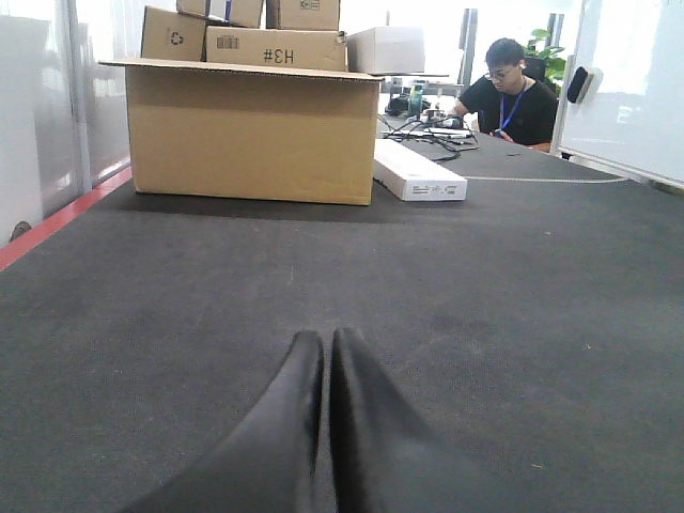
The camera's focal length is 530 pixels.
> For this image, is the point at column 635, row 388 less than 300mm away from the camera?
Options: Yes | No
No
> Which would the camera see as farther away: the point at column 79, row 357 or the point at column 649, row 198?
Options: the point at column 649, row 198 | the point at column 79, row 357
the point at column 649, row 198
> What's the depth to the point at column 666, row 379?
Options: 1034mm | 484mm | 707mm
484mm
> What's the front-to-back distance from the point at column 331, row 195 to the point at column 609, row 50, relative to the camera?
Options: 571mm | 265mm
571mm
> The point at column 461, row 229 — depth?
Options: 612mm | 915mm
915mm
